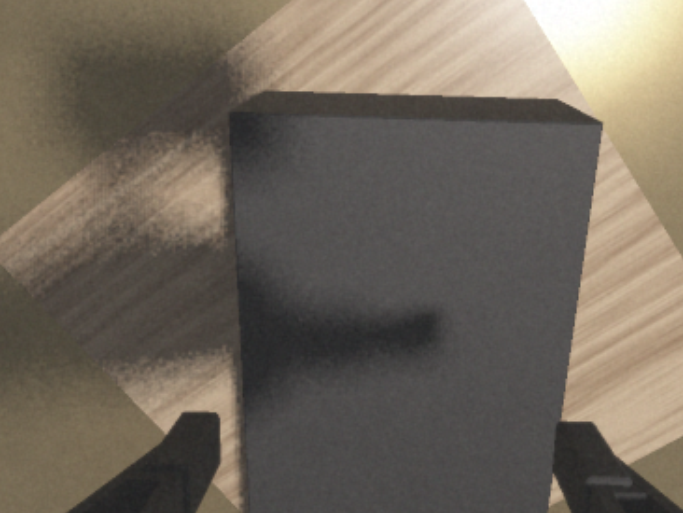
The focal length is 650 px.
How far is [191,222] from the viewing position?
30.4 cm

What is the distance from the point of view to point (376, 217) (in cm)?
22.6

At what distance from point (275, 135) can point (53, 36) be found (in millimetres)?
128

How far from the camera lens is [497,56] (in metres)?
0.267

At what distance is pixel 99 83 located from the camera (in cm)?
28.5

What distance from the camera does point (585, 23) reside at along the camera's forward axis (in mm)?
260

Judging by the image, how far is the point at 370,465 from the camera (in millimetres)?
263

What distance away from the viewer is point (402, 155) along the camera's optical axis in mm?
218

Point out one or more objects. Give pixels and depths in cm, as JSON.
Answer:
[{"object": "box", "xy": [405, 338], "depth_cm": 24.2}]

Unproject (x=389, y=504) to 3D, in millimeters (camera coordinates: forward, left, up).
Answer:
(269, -20, -103)

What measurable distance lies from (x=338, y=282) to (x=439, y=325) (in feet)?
0.134

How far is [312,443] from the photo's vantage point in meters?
0.261

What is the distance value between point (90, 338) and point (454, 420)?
187 mm

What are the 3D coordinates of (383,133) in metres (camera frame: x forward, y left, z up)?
(0.216, -0.014, 0.041)
